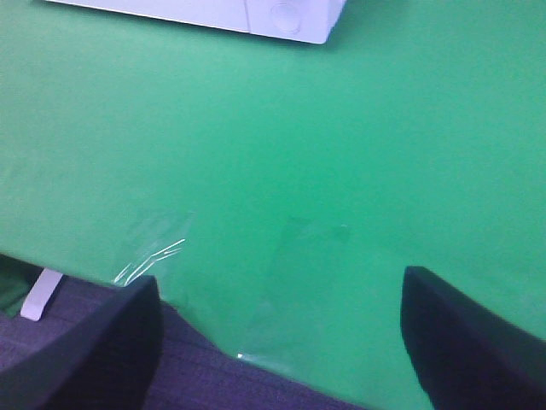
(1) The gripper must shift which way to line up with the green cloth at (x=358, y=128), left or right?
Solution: right
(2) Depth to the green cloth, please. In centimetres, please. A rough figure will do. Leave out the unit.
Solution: 43
